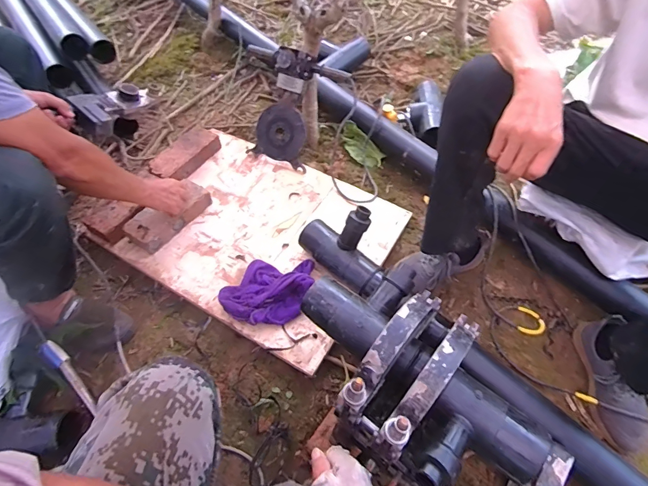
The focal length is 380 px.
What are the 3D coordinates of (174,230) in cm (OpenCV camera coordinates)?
(-41.8, -3.3, 105.9)

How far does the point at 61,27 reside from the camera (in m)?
1.307

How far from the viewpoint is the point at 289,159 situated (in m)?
1.227

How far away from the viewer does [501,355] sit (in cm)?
90.5

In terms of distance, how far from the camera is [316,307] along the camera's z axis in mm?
678

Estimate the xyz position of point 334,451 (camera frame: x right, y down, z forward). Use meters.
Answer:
(0.016, 0.311, 0.566)

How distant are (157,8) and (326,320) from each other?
6.293 ft

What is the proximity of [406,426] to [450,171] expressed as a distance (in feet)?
1.609

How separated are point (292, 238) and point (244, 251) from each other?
0.134m

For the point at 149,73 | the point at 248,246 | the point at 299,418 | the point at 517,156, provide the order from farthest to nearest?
the point at 149,73, the point at 248,246, the point at 299,418, the point at 517,156

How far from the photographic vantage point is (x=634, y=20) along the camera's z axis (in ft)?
2.103

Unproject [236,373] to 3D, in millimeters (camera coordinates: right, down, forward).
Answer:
(-202, 303, 877)

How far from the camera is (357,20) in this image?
1699mm

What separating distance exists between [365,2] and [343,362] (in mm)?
1658

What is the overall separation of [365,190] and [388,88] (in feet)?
1.795

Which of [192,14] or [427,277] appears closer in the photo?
[427,277]

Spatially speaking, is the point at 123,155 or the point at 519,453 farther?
the point at 123,155

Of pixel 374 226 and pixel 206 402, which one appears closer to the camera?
pixel 206 402

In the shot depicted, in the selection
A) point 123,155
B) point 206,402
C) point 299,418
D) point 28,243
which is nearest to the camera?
point 206,402

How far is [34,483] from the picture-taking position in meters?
0.329

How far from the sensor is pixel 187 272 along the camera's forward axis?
1.001m

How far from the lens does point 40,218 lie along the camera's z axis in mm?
615

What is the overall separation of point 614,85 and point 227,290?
0.905 m
